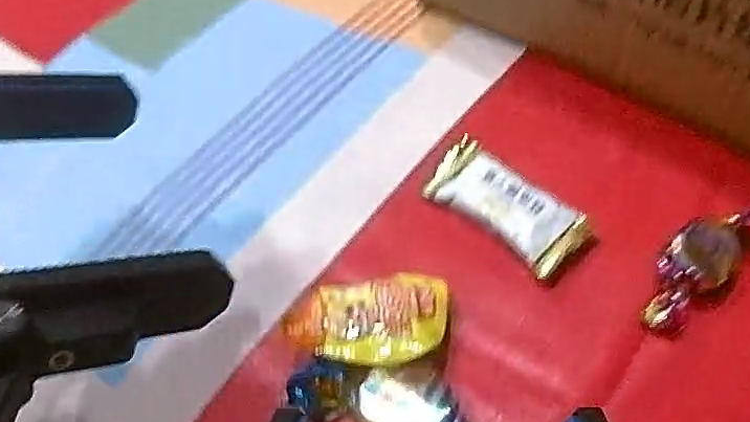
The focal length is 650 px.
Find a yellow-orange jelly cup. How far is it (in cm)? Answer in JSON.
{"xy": [376, 319], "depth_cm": 17.3}
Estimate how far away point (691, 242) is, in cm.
18.3
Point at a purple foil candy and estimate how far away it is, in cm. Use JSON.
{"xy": [701, 267], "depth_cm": 18.0}
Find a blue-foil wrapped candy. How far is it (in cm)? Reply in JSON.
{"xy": [413, 419], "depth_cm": 16.0}
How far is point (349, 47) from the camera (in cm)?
27.0
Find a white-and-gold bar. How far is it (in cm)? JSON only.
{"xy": [512, 209], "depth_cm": 20.2}
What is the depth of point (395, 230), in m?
0.212
